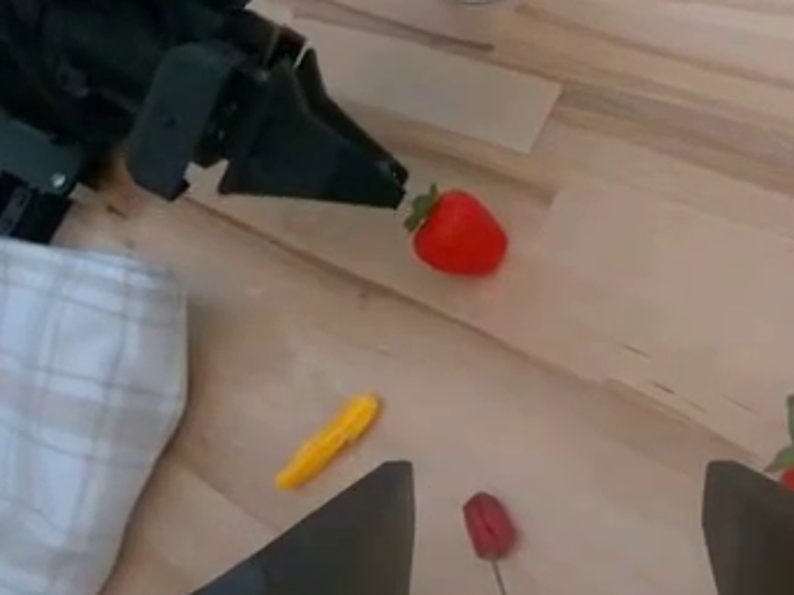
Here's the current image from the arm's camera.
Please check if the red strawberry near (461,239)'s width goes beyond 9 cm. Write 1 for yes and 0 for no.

0

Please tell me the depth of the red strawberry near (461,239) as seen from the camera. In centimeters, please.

35.6 cm

